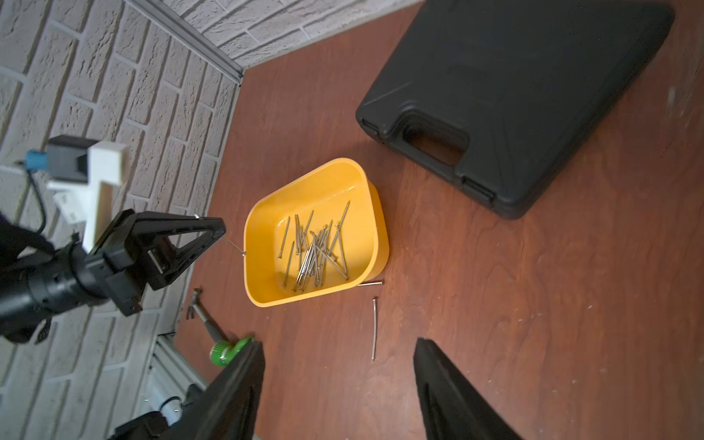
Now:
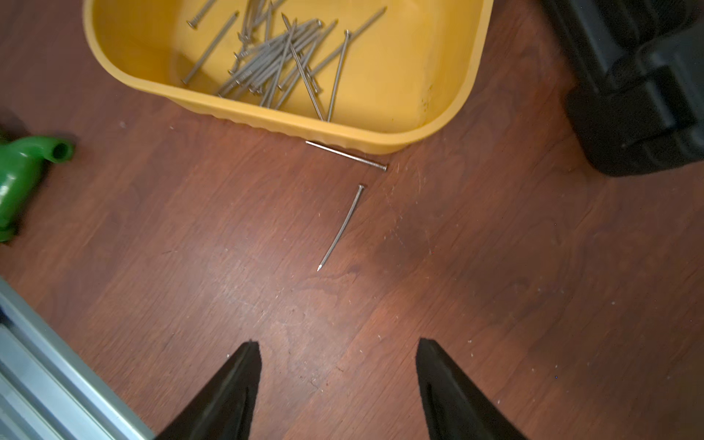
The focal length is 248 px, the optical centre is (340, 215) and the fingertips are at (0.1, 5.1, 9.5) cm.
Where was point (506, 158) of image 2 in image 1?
[447, 239]
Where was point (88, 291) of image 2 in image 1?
[275, 416]
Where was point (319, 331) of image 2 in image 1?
[389, 405]
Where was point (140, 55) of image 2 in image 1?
[265, 286]
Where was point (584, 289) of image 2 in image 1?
[558, 304]
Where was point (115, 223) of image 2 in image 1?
[276, 370]
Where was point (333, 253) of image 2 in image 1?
[376, 347]
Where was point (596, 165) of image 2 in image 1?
[502, 217]
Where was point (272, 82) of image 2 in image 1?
[315, 266]
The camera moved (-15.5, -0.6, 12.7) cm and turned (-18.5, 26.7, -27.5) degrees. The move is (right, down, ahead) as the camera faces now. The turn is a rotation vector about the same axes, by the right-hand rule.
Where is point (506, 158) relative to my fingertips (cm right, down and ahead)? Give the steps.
In image 1: (447, 239)
Lens distortion: small
Without the rotation = (447, 239) rotated by (18.5, -26.7, 27.5) degrees = (326, 178)
Parallax in x = 326 - 506 = -180 px
Pixels from centre = 326 - 340 = -14 px
Depth = (focal length · move right - pixels from centre · move ahead) / parallax = (248 · (-15.5) - (-14) · 12.7) / (-180) = (-3844 - (-177.8)) / (-180) = -3666.2 / (-180) = 20.4 cm
Right of the camera ≈ 13.8 cm
Down from the camera ≈ -4.4 cm
From the fingertips = (right, down, depth) - fingertips = (13.8, -4.4, 20.4) - (0.1, 5.1, 9.5) = (13.7, -9.5, 10.9) cm
If I closed now, would that point be between the fingertips? no
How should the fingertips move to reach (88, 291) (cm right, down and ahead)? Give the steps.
In image 1: (275, 416)
Lens distortion: small, but non-square pixels can throw off triangulation
Depth by eye ≈ 21.6 cm
Right of the camera ≈ -22.0 cm
Down from the camera ≈ 6.2 cm
From the fingertips = (right, down, depth) - fingertips = (-22.0, 6.2, 21.6) - (0.1, 5.1, 9.5) = (-22.1, 1.1, 12.1) cm
If I closed now, would that point be between the fingertips? no
